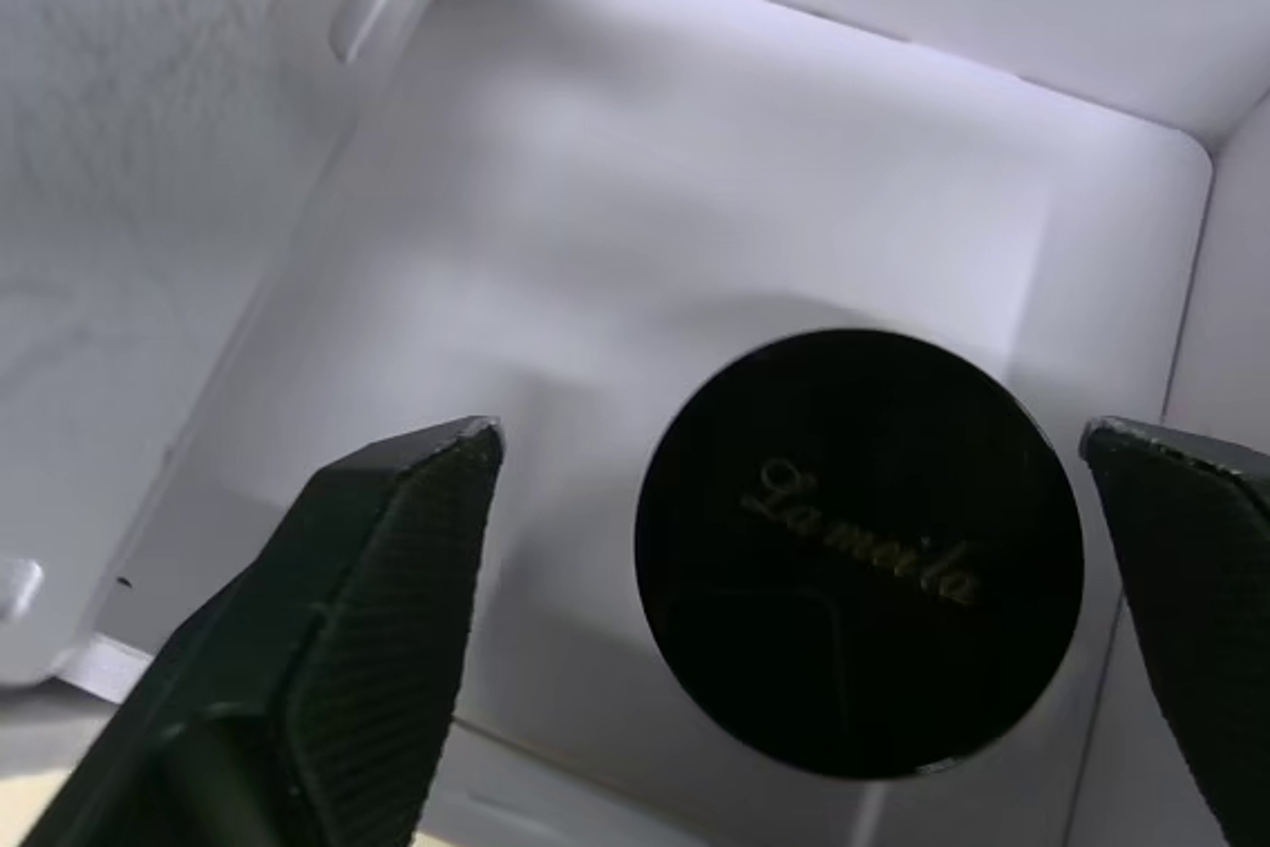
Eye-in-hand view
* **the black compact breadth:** 1.7 inches
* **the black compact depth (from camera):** 3.3 inches
